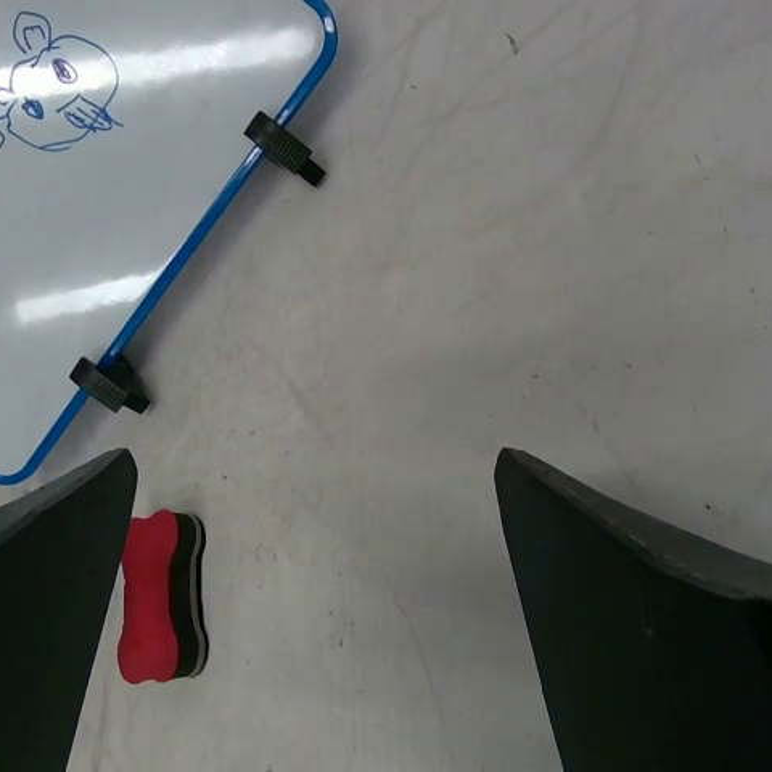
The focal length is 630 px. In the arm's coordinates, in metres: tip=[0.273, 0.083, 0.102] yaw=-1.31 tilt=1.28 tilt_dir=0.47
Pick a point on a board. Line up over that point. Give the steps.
Board: pixel (18, 168)
Spot straight below the gripper: (465, 515)
Offset right in the picture ≈ -0.186 m
Offset up in the picture ≈ 0.176 m
Picture right, in the arm's axes = (cos(yaw), sin(yaw)) = (cos(-1.31), sin(-1.31)) = (0.258, -0.966)
Picture up, in the arm's axes = (-sin(yaw), cos(yaw)) = (0.966, 0.258)
Move = offset right × picture right + offset up × picture up = -0.186 × (0.258, -0.966) + 0.176 × (0.966, 0.258) = (0.122, 0.225) m
Goal = tip + move = (0.273, 0.083) + (0.122, 0.225) = (0.395, 0.308) m
Length of the move = √(0.122² + 0.225²) = 0.256 m
Already lined up (within 0.02 m)? 0.256 ≥ 0.02, so no
